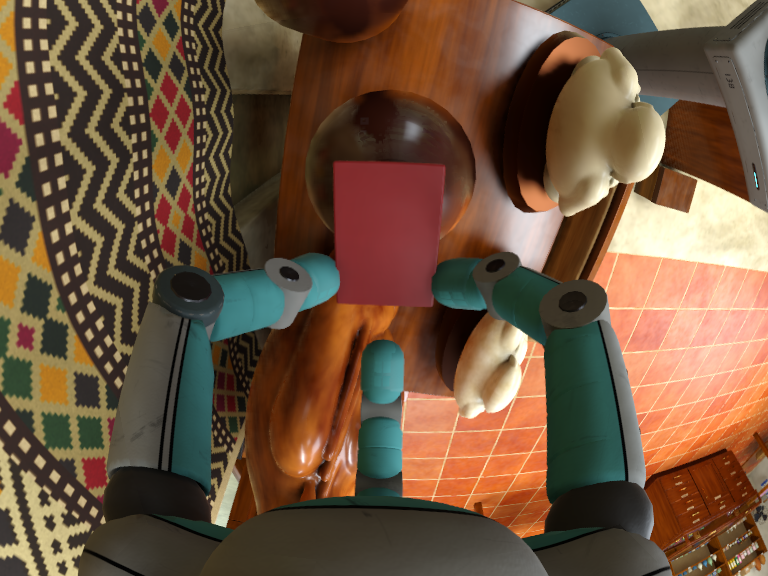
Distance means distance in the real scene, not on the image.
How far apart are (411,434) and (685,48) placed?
2.13 meters

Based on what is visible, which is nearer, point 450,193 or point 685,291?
point 450,193

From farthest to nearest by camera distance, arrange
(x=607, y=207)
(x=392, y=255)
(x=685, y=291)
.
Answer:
(x=685, y=291)
(x=607, y=207)
(x=392, y=255)

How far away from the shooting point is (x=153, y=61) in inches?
7.43

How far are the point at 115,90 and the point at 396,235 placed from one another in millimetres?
212

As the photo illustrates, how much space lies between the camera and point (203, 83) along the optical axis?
267 mm

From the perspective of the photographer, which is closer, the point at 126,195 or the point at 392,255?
the point at 392,255

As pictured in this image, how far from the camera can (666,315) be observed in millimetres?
1520

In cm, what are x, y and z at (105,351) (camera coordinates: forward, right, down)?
(18.1, -18.8, 4.3)

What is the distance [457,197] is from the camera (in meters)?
0.18

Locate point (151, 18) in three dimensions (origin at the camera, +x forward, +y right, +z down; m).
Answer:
(0.173, -0.183, -0.212)

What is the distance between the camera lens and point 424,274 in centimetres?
15.0

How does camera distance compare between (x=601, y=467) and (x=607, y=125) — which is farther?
(x=607, y=125)

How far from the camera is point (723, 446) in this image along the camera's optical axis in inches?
99.32

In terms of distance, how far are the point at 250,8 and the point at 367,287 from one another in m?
0.47

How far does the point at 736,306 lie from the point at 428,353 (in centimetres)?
248.2

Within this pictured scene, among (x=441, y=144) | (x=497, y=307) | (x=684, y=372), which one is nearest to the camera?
(x=497, y=307)

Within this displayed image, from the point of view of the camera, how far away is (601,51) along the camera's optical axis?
30.1cm

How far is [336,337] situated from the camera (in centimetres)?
25.8

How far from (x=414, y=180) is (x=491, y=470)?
2610 millimetres

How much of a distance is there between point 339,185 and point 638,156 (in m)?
0.22

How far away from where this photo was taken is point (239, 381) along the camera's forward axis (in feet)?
1.40

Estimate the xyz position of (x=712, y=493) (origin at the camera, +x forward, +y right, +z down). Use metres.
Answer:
(2.077, 3.532, 2.209)
